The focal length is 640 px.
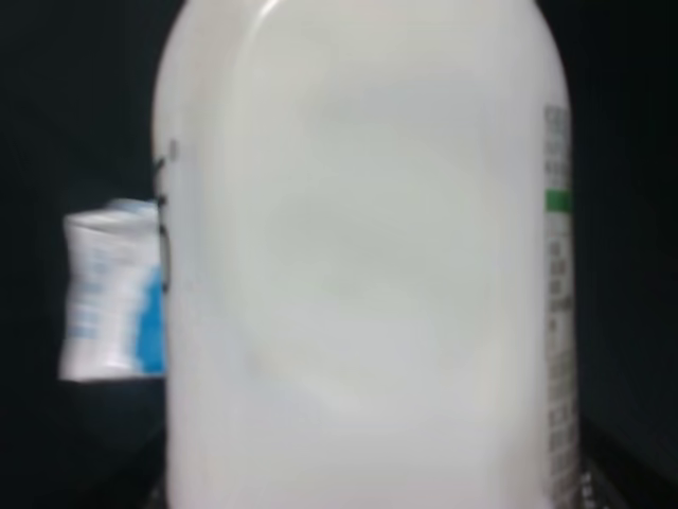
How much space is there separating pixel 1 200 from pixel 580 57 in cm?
31.5

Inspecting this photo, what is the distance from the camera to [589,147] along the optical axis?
0.34 m

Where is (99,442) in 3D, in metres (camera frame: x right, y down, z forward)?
(-0.119, 0.092, 0.319)

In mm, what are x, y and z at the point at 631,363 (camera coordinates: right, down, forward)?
(146, 54, 327)

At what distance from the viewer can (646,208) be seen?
34.0 cm

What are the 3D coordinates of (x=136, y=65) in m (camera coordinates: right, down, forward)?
(-0.110, -0.102, 0.349)

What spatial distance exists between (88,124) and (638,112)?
0.29m

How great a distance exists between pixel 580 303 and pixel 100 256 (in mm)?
246

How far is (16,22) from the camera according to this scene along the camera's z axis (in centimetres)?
35.1

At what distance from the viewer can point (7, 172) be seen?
339mm

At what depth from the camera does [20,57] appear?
1.142ft

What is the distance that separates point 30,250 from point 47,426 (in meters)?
0.09

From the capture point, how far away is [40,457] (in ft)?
1.04

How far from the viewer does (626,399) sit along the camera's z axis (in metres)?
0.32

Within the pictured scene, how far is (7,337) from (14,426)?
1.71 inches

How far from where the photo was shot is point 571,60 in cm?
35.2

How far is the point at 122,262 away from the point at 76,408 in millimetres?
75

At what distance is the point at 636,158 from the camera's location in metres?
0.34
